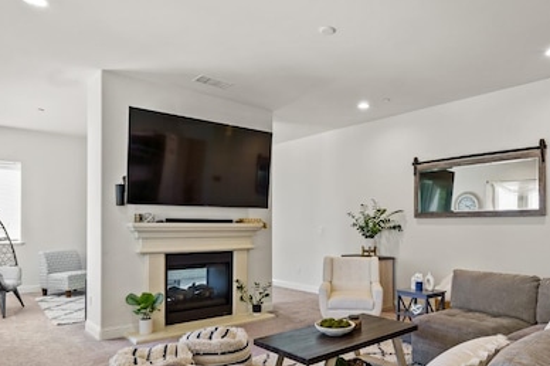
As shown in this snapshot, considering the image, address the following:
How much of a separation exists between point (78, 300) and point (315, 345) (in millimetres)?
5016

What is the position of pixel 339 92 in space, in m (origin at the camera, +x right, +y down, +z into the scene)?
(0.76, -1.01, 4.81)

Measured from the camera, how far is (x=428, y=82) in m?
4.37

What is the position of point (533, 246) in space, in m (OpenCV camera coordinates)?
(2.70, 0.65, 3.99)

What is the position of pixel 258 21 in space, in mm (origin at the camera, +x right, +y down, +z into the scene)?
(-100, -1191, 3285)

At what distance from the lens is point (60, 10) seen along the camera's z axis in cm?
329

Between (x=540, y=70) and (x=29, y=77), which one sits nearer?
(x=540, y=70)

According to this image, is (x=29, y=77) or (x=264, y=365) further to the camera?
(x=29, y=77)

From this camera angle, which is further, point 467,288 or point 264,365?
point 467,288

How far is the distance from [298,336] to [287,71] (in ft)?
8.60

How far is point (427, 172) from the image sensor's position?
510 centimetres

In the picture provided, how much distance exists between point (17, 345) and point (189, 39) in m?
3.25

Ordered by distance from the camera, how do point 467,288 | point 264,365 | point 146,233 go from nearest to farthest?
point 264,365
point 467,288
point 146,233

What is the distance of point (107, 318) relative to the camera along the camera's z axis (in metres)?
4.26

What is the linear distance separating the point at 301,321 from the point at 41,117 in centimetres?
470

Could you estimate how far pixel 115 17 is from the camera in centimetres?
334

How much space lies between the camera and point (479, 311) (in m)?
3.42

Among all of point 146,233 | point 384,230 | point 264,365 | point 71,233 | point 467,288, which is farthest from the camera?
point 71,233

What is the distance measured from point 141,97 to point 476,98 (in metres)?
3.73

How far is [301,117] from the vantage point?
5.91 m

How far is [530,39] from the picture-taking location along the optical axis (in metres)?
3.28

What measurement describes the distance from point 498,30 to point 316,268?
14.5ft

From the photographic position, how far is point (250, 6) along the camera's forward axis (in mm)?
3072
